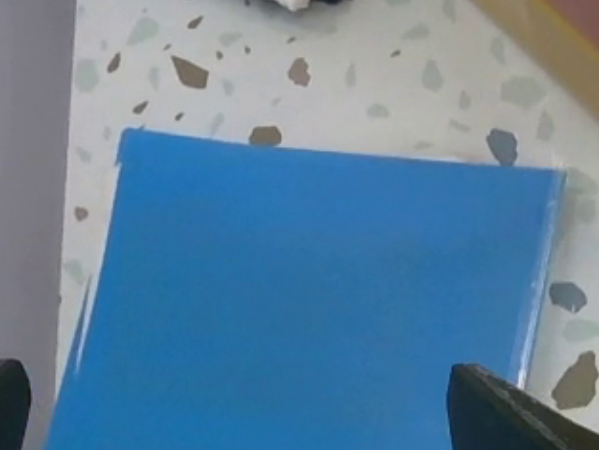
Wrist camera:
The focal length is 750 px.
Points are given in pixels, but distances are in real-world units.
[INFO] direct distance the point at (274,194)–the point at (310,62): 7.7 cm
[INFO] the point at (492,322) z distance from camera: 31.1 cm
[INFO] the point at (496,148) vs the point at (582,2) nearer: The point at (582,2)
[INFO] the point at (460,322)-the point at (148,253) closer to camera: The point at (460,322)
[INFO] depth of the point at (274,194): 37.3 cm
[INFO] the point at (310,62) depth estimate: 39.7 cm
